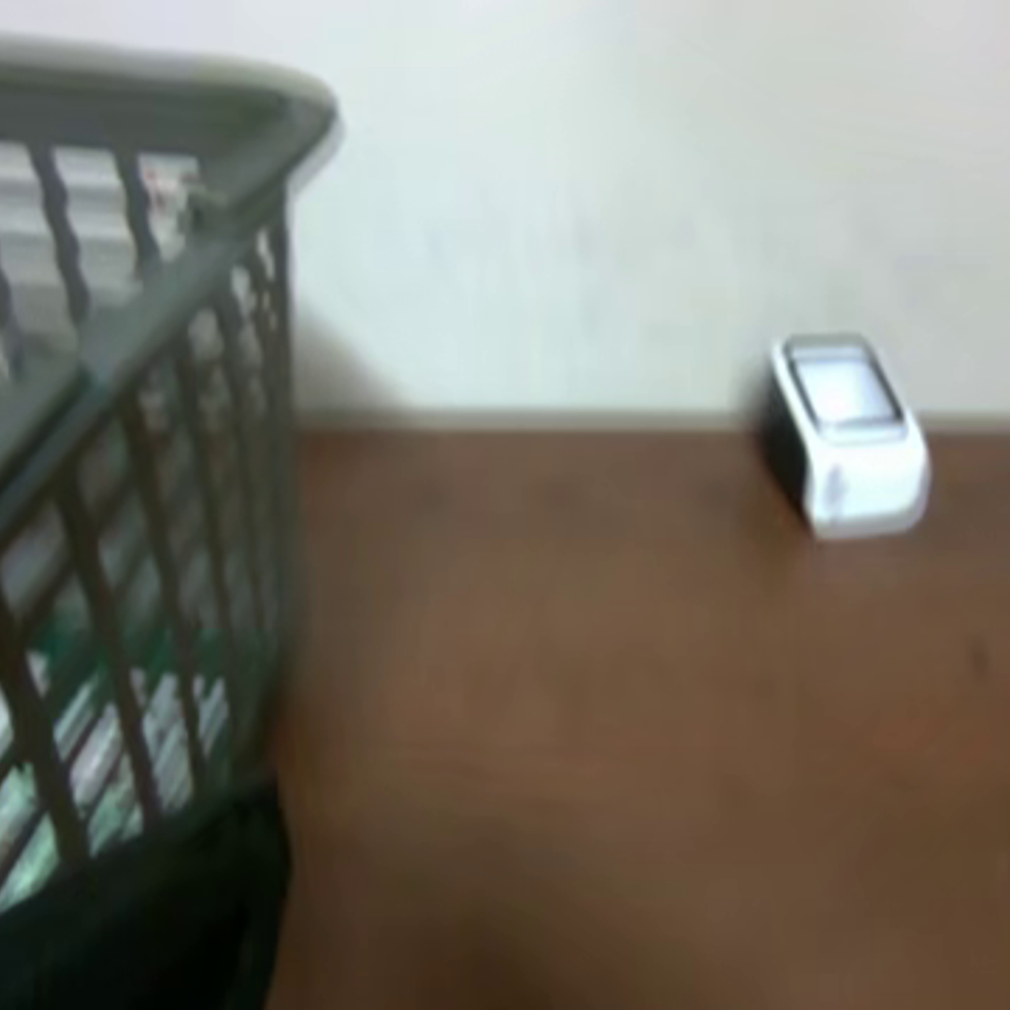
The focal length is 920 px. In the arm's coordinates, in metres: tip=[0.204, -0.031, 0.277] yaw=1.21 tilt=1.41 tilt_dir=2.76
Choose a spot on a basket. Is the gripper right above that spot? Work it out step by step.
Basket: pixel (15, 304)
Where the gripper would land: below the picture
Error right in the picture ≈ -0.279 m
Error up in the picture ≈ 0.331 m
Picture right, in the arm's axes = (cos(yaw), sin(yaw)) = (cos(1.21), sin(1.21)) = (0.353, 0.936)
Picture up, in the arm's axes = (-sin(yaw), cos(yaw)) = (-0.936, 0.353)
Move = error right * picture right + error up * picture up = -0.279 * (0.353, 0.936) + 0.331 * (-0.936, 0.353) = (-0.408, -0.144) m
New position = tip + move = (0.204, -0.031) + (-0.408, -0.144) = (-0.204, -0.175) m
Distance to move = sqrt((-0.408)^2 + (-0.144)^2) = 0.433 m
Lined up (within 0.02 m)? 0.433 >= 0.02, so no
